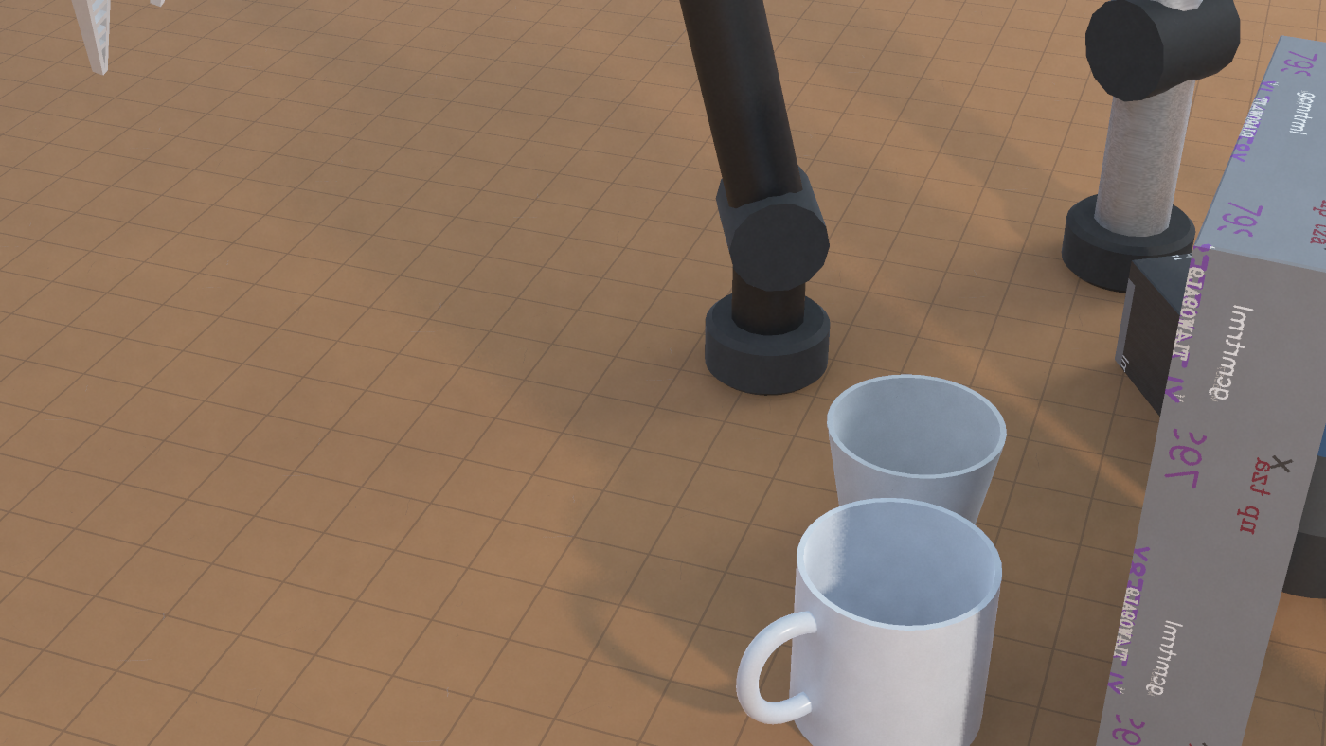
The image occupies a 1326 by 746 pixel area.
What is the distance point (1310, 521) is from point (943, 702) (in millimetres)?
230

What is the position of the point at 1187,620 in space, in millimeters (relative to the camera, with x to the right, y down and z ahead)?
(200, 95, 664)

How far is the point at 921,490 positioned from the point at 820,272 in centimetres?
33.4

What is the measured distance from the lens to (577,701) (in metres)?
0.83

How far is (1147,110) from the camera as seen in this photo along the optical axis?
1076 millimetres

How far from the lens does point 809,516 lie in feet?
3.09

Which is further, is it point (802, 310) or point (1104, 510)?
point (802, 310)

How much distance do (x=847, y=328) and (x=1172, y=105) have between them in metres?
0.24

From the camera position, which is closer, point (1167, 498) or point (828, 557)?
point (1167, 498)

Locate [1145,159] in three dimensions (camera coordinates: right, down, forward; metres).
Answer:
(0.304, -0.135, 1.094)

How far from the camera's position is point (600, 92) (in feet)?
4.56

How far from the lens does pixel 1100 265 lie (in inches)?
44.36

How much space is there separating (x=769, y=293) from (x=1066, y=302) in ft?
0.75

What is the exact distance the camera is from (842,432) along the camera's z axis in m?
0.90

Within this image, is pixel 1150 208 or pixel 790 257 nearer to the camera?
pixel 790 257

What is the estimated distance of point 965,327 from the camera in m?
1.10

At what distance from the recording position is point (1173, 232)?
113.0cm
